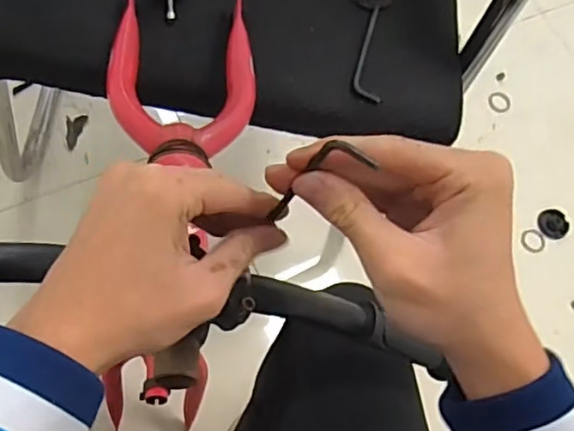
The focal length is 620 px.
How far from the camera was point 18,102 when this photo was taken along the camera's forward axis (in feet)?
3.17

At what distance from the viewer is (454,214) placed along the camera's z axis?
276 mm

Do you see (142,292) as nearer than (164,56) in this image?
Yes

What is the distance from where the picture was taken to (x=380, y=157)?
276mm

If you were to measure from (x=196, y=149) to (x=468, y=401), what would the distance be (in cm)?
25.7

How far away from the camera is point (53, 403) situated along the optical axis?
9.22 inches

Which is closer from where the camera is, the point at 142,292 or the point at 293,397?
the point at 142,292

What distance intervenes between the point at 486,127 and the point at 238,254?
39.09 inches

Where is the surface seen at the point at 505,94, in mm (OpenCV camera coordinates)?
(406, -224, 1230)

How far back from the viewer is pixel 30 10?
1.824ft

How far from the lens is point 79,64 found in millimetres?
547

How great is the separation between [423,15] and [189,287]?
482 mm

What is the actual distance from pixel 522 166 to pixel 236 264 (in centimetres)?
100.7

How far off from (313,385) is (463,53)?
1.263 feet

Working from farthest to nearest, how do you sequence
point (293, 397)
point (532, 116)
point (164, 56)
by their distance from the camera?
point (532, 116) > point (164, 56) > point (293, 397)

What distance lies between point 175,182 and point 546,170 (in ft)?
3.49

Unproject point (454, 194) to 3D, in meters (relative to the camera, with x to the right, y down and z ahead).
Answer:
(0.071, -0.009, 0.277)

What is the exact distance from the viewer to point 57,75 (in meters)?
0.55

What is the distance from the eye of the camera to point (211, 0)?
601mm

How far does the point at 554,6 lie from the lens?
4.286 feet

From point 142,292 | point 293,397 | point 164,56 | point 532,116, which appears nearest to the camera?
point 142,292

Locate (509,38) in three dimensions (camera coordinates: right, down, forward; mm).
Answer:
(431, -346, 1294)
